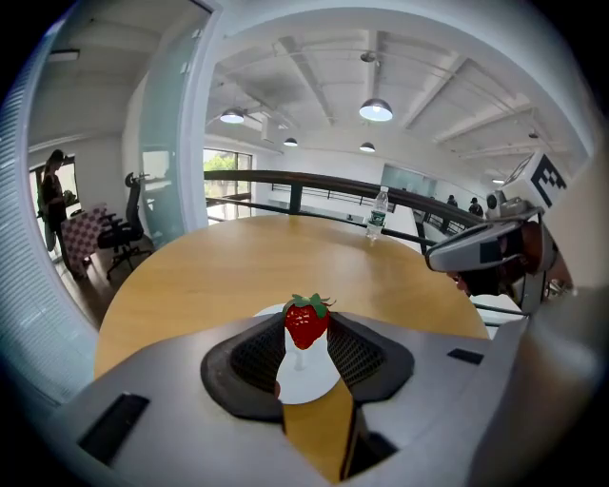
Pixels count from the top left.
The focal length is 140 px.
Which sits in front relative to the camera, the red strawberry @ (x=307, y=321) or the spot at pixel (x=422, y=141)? The red strawberry @ (x=307, y=321)
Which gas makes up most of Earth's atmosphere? Nitrogen
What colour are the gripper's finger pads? The finger pads are black.
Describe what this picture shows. A gripper holds a strawberry over a white round item on a wooden table, with a bottle near the far edge and an open indoor space with hanging lamps behind.
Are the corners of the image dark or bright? The corners are dark, as the wide-angle view fades to black there.
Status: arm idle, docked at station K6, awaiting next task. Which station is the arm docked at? The arm is docked at station K6.
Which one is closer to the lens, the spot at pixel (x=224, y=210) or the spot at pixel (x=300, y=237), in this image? The spot at pixel (x=300, y=237)
